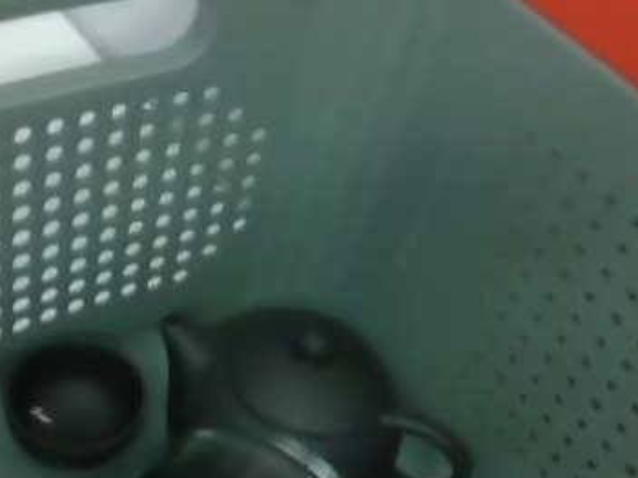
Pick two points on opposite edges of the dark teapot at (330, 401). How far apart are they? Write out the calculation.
Real size ≈ 10.2 cm
Edge pixels: (168, 350), (461, 443)
Size in the image = √((461 − 168)² + (443 − 350)²) = 307 px
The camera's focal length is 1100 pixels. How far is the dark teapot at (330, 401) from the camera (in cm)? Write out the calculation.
Distance = focal length × real size / size in the image = 1100 × 10.2 / 307 = 36.5 cm
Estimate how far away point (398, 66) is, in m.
0.341
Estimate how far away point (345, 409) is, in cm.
35.3
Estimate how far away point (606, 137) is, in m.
0.300
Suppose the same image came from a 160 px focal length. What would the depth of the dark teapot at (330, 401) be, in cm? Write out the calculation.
Distance = focal length × real size / size in the image = 160 × 10.2 / 307 = 5.3 cm
